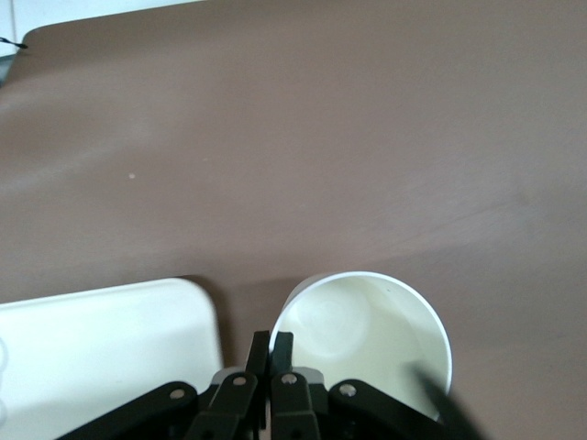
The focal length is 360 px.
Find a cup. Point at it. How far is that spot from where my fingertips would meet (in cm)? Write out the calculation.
Where the fingertips would meet: at (272, 350), depth ~ 16.4 cm
Cup: at (361, 325), depth ~ 20.8 cm
Ahead = object depth - fingertip depth = 20.8 - 16.4 = 4.4 cm
Right of the fingertips ~ 5.0 cm
Down from the fingertips ~ 0.2 cm
Total distance = sqrt(ahead**2 + right**2 + down**2) = sqrt(4.4**2 + 5.0**2 + 0.2**2) = 6.7 cm
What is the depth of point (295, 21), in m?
0.296
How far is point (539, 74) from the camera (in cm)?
27.4
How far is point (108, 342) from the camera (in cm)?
28.5
